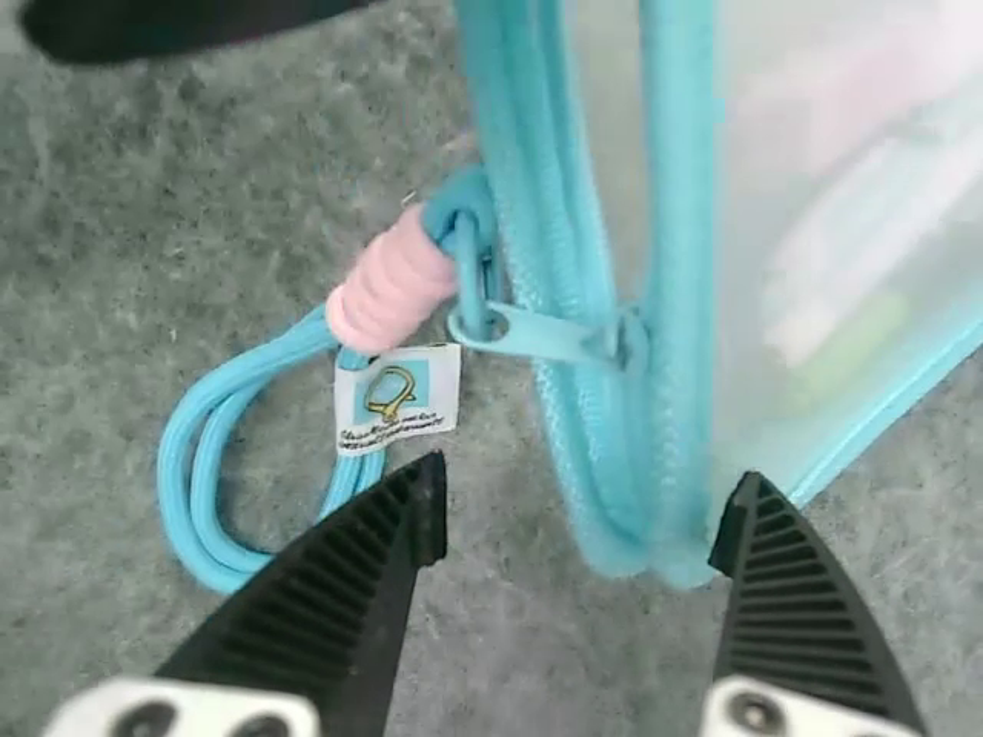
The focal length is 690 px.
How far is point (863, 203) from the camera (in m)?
0.20
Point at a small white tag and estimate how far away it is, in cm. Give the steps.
Position in the image: (401, 398)
Edges: (335, 414), (457, 380)
Apparent size = √((457 - 335)² + (414 - 380)²) = 127 px
Physical size ≈ 3.2 cm
Distance = focal length × physical size / apparent size = 690 × 3.2 / 127 = 17.4 cm
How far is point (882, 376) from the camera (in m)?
0.21
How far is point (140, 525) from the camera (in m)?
0.17
